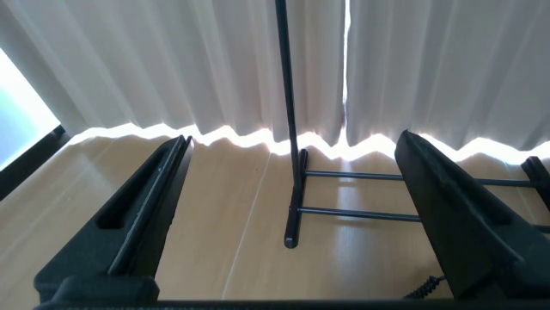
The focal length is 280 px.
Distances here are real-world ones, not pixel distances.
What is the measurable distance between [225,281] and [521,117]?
1.039 meters

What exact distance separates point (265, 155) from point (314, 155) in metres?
0.200

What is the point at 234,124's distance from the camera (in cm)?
120.7

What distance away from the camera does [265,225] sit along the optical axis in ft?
3.034

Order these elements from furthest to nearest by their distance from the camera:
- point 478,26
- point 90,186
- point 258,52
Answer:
point 90,186 > point 258,52 > point 478,26

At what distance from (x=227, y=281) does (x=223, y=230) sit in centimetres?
17.2

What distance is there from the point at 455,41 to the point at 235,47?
658 mm

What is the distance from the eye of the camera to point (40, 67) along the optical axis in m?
1.210

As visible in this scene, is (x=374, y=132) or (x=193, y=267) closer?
(x=193, y=267)

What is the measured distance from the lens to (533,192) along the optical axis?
85.5 cm

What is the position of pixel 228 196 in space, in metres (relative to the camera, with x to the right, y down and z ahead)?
(-0.163, 0.151, 1.031)

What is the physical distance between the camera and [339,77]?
0.923 metres

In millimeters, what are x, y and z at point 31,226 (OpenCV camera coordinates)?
(-935, 278, 1084)

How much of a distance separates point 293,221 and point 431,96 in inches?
23.74

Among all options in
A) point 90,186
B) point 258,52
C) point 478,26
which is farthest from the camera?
point 90,186

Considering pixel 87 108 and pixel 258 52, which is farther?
pixel 87 108

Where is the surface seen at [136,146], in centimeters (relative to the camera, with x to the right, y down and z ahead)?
(-64.5, -3.9, 133.0)

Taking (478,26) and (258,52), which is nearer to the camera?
(478,26)

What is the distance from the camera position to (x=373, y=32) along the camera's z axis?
813 mm

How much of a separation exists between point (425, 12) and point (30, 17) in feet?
4.503

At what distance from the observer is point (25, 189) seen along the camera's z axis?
1.239m

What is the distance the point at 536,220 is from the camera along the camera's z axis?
79.9 centimetres

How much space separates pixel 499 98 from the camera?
0.869m
